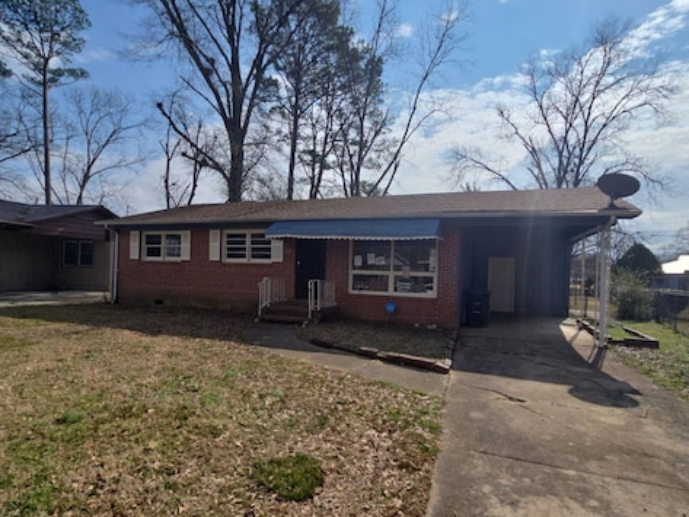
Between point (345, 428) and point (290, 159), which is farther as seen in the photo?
point (290, 159)

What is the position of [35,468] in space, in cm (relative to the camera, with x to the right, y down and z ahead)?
(-246, 168, 327)

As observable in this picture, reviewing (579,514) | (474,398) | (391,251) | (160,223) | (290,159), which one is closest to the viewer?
(579,514)

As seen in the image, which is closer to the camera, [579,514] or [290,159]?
[579,514]

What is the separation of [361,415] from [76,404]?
10.5 ft

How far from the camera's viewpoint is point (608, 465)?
3.73 metres

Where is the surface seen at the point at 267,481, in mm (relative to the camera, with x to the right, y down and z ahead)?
(-617, 1789, 3260)

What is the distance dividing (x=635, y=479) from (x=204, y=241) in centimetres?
1253

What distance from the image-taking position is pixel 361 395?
5447mm

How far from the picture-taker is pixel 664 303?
594 inches

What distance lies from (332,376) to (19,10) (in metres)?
31.2

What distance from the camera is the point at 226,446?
12.5 feet

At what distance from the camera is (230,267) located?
43.1 ft

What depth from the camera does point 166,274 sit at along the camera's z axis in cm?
1419

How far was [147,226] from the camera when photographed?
46.8ft

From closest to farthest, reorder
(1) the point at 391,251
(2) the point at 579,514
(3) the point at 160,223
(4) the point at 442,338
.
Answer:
(2) the point at 579,514 → (4) the point at 442,338 → (1) the point at 391,251 → (3) the point at 160,223

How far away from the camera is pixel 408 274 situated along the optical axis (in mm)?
10979

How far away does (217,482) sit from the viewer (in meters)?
3.21

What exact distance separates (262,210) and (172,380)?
8962 mm

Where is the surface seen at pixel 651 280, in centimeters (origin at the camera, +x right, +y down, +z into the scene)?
(1748, 129, 2350)

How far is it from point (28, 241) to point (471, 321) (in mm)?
19649

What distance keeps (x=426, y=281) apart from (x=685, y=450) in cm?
697
